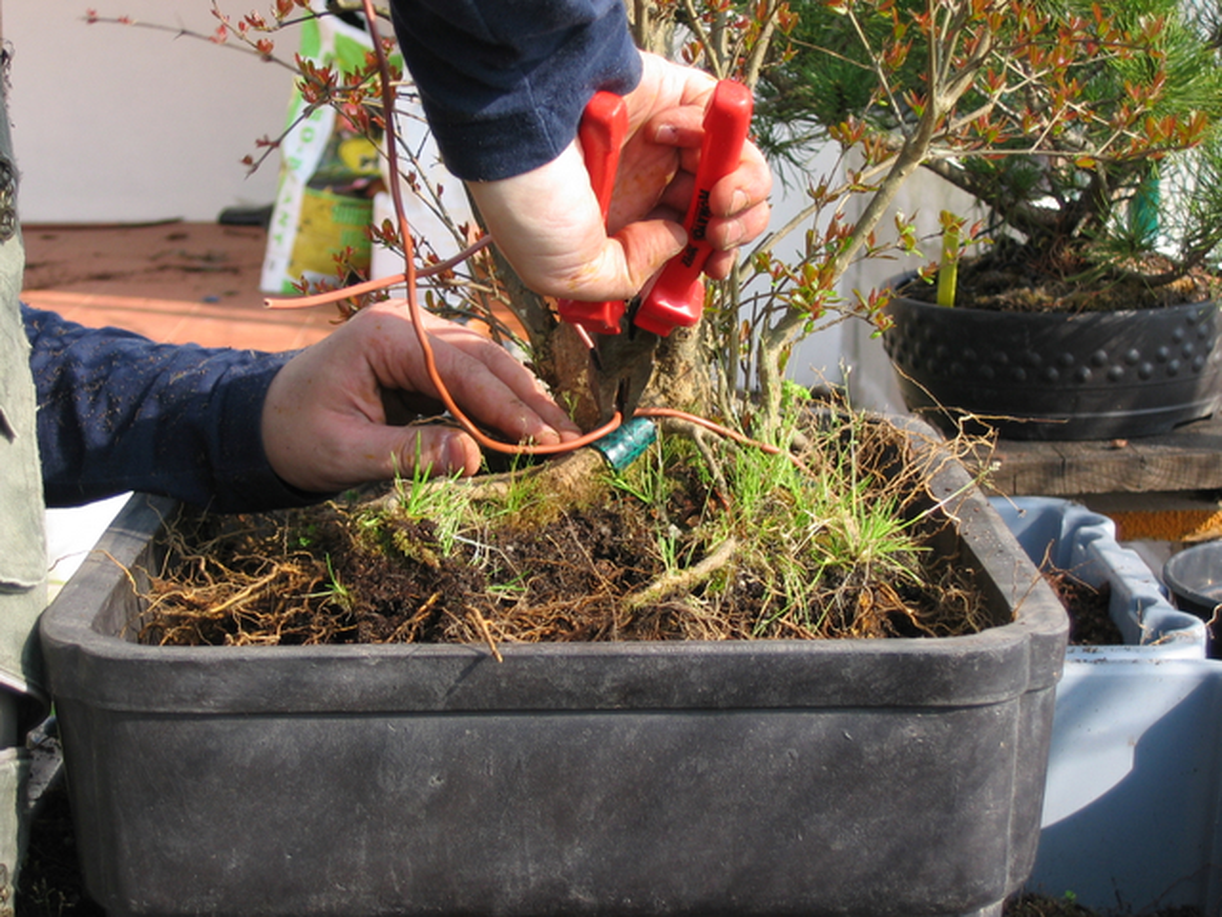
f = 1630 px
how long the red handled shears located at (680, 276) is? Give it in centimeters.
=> 16.5 centimeters
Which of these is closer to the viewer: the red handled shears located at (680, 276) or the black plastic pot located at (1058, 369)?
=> the red handled shears
